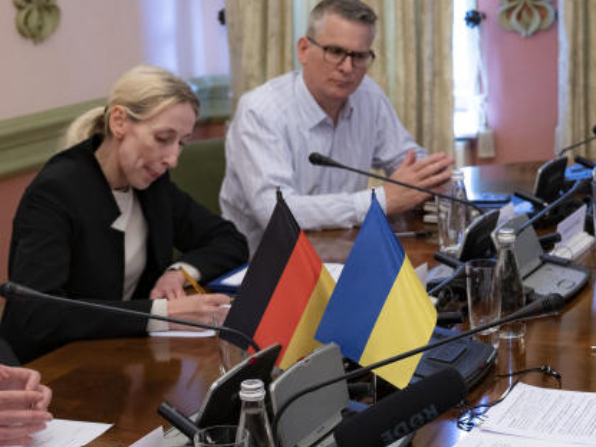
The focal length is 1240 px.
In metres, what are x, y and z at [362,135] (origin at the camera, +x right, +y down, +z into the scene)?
(0.19, -0.26, 3.65)

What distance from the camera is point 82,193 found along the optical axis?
2695mm

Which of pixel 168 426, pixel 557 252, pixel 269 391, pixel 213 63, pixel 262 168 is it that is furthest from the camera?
pixel 213 63

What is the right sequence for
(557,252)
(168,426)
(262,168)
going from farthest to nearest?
(262,168) → (557,252) → (168,426)

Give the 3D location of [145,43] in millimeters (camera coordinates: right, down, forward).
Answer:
(-645, -761, 5241)

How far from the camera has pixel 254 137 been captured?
334 centimetres

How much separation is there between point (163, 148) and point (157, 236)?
0.25 meters

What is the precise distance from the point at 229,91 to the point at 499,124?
49.6 inches

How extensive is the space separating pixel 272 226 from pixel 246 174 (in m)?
1.39

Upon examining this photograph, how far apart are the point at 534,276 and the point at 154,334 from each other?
77 centimetres

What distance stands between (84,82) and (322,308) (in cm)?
312

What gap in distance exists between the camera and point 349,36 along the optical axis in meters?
3.34

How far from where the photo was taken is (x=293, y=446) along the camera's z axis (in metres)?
1.64

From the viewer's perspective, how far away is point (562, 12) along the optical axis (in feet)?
15.8

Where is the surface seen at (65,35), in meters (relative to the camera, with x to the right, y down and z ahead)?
(-0.89, -0.72, 4.73)

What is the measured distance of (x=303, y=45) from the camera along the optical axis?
3.42 meters

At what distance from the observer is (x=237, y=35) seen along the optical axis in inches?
213

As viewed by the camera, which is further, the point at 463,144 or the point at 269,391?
the point at 463,144

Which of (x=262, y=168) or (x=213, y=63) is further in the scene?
(x=213, y=63)

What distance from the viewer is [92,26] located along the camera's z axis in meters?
4.89

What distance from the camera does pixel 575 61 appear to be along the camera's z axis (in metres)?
4.88

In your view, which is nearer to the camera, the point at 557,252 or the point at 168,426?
the point at 168,426

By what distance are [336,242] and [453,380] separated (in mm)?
1622
